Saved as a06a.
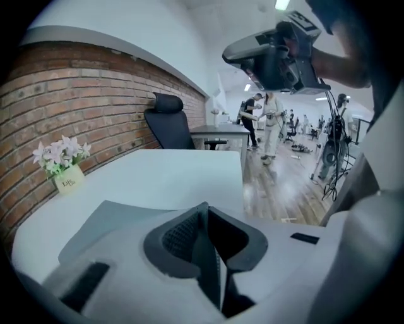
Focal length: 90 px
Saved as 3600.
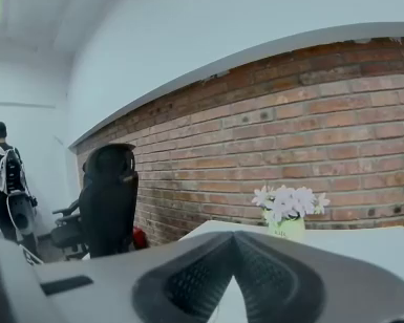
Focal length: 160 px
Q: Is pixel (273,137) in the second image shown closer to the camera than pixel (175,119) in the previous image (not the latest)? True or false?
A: True
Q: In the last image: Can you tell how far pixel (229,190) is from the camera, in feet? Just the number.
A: 2.4
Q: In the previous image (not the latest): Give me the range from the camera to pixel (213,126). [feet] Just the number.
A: 5.2
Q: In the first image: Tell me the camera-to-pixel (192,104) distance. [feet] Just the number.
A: 4.8
